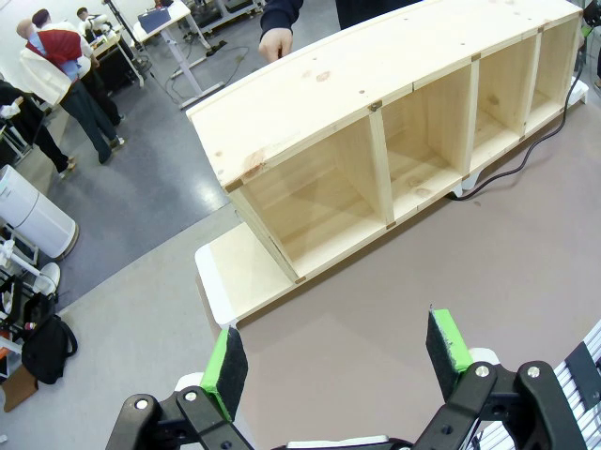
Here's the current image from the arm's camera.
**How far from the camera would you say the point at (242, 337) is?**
Roughly 63.6 centimetres

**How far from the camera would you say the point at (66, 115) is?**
Roughly 386.2 centimetres

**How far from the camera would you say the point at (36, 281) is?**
Roughly 192.2 centimetres

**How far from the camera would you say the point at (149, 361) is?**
Roughly 151.1 centimetres

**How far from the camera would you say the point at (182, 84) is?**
Roughly 299.8 centimetres

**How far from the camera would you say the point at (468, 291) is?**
Roughly 55.7 centimetres

